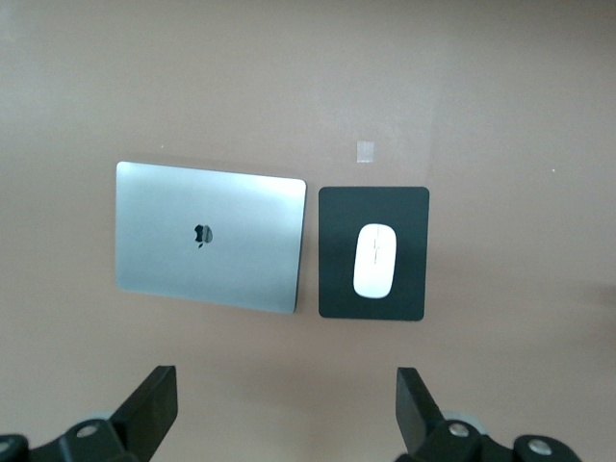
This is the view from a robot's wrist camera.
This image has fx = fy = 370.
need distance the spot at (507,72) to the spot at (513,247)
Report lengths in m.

About 0.246 m, straight-line.

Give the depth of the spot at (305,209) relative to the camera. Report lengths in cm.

Close to 57.0 cm.

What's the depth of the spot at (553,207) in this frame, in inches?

Around 20.8 in.

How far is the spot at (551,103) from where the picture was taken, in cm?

50.7 cm, roughly.

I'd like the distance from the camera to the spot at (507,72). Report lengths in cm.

It's about 50.7 cm away.

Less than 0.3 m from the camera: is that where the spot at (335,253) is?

Nope.

